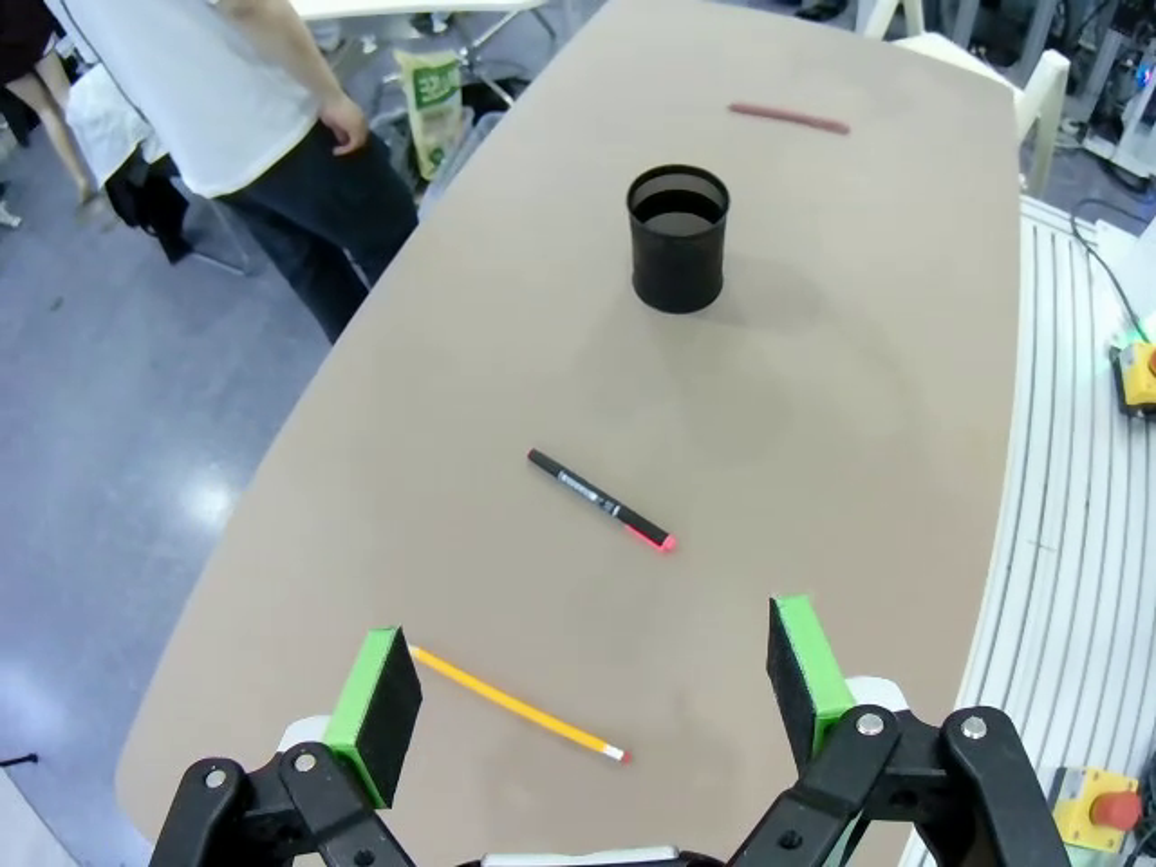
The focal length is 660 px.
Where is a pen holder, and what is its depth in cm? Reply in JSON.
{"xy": [680, 241], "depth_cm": 48.0}
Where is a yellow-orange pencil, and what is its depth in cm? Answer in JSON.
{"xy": [515, 701], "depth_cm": 43.5}
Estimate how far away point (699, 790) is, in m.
0.398
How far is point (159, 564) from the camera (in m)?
1.581
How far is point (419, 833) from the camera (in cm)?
40.3
